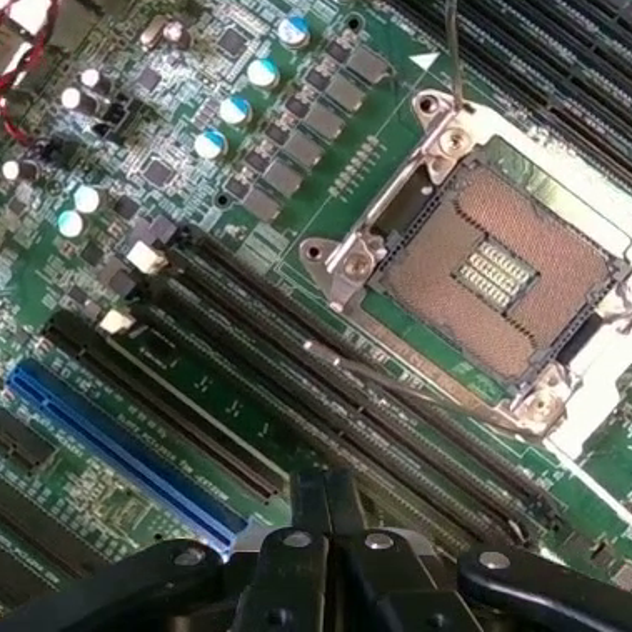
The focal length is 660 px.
The width across the square silver CPU socket works out to 9 cm.
The square silver CPU socket has a depth from the camera of 20 cm.
